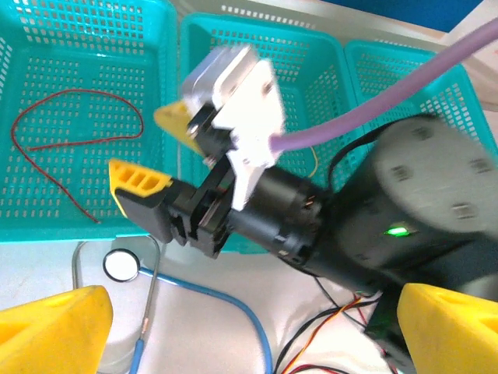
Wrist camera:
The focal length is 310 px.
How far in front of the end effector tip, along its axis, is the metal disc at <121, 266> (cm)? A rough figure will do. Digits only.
23

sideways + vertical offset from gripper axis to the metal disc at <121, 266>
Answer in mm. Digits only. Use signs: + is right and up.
-164, -184

